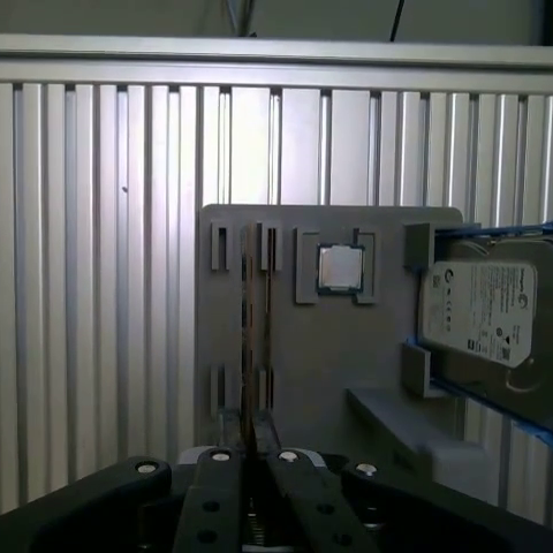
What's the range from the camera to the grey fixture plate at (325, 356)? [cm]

It's roughly 35.6 cm from the lens.

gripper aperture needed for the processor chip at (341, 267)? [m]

0.034 m or so.

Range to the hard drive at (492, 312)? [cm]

The hard drive at (492, 312) sits about 26.8 cm away.

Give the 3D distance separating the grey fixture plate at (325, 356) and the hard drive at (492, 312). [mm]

Around 124 mm, point to point.

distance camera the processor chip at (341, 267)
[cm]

Maybe 34.0 cm.

